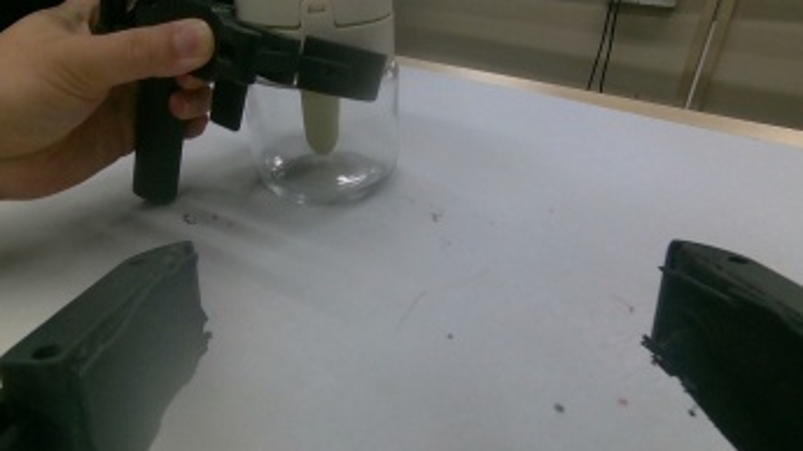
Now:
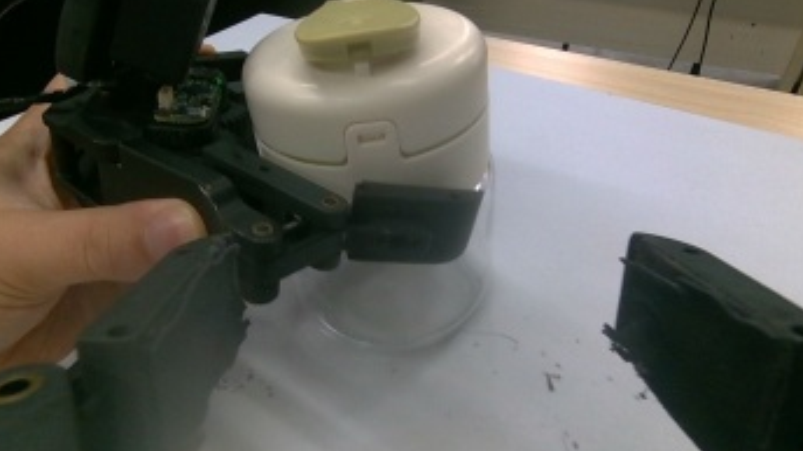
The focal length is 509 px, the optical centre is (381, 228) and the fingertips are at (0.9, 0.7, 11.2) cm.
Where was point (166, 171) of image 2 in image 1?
[189, 2]
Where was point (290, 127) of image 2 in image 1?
[265, 2]
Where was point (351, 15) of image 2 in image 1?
out of view
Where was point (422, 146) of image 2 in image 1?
[348, 21]
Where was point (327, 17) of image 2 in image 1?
out of view
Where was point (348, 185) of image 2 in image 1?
[301, 38]
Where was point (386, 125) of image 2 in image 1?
[326, 0]
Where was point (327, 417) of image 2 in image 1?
[273, 234]
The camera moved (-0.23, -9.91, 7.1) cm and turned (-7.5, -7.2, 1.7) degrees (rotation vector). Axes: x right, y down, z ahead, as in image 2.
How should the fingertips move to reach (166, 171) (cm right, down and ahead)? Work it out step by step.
Same point in image 1: (189, 2)
Lens distortion: small
Corrected for the turn = (189, 2) rotated by (7.5, 7.2, -1.7) degrees = (241, -67)
Disparity in y = -67 - 171 = -238 px
Pixels from centre = -67 - 228 = -295 px
Depth = (focal length * move down - pixels from centre * move ahead) / disparity = (509 * (-9.91) - (-295) * 7.1) / (-238) = (-5044.19 - (-2094.5)) / (-238) = -2949.69 / (-238) = 12.4 cm
Right of the camera = (x - centre x) * depth / focal length = (166 - 381) * 12.4 / 509 = -5.2 cm
Down from the camera = (y - centre y) * depth / focal length = (171 - 228) * 12.4 / 509 = -1.4 cm
Offset = (right, down, depth) - fingertips = (-5.2, -1.4, 12.4) - (0.9, 0.7, 11.2) = (-6.1, -2.1, 1.2) cm
Between the fingers? no
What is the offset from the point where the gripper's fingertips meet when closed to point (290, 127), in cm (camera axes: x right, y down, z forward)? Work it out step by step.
Same point in image 1: (265, 2)
Lens distortion: small
Corrected for the turn = (265, 2) rotated by (7.5, 7.2, -1.7) degrees = (317, -74)
Disparity in y = -74 - 127 = -201 px
Pixels from centre = -74 - 228 = -302 px
Depth = (focal length * move down - pixels from centre * move ahead) / disparity = (509 * (-9.91) - (-302) * 7.1) / (-201) = (-5044.19 - (-2144.2)) / (-201) = -2899.99 / (-201) = 14.4 cm
Right of the camera = (x - centre x) * depth / focal length = (290 - 381) * 14.4 / 509 = -2.6 cm
Down from the camera = (y - centre y) * depth / focal length = (127 - 228) * 14.4 / 509 = -2.9 cm
Offset = (right, down, depth) - fingertips = (-2.6, -2.9, 14.4) - (0.9, 0.7, 11.2) = (-3.5, -3.6, 3.2) cm
Between the fingers? no
